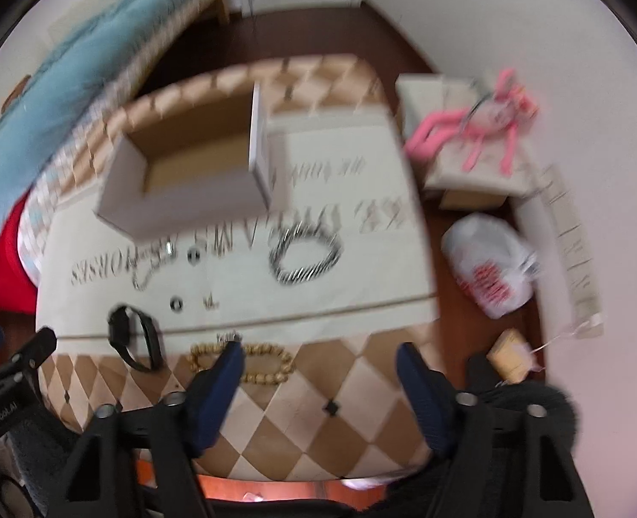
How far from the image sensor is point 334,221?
9.85 inches

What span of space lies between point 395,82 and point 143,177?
1144 mm

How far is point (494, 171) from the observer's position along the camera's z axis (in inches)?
21.84

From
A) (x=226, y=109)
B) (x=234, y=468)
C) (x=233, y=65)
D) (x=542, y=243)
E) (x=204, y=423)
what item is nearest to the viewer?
(x=204, y=423)

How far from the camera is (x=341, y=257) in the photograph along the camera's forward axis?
23.9 cm

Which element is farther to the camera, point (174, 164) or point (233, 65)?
point (233, 65)

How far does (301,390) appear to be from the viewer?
203 millimetres

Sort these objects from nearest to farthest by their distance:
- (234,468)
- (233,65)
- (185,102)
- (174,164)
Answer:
(234,468) → (174,164) → (185,102) → (233,65)

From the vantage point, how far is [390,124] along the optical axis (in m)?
0.293

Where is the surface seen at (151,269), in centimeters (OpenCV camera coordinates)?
(-18.2, 0.8, 24.3)

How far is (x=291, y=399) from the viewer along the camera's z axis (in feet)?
0.658

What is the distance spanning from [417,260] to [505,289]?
0.414 metres

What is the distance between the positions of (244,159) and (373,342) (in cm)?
23.5

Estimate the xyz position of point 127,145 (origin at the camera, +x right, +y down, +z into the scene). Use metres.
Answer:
(-0.236, -0.147, 0.240)

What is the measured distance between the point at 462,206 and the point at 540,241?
10.41 inches

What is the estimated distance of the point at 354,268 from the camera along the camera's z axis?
23.5cm

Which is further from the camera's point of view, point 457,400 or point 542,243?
point 542,243

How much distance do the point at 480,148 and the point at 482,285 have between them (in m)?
0.381

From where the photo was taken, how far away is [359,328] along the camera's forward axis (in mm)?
218

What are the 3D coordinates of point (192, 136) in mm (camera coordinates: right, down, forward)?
(-154, -153, 272)

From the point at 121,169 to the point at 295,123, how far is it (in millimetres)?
221

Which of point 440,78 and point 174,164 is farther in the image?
point 440,78

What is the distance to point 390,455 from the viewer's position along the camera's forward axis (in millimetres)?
179
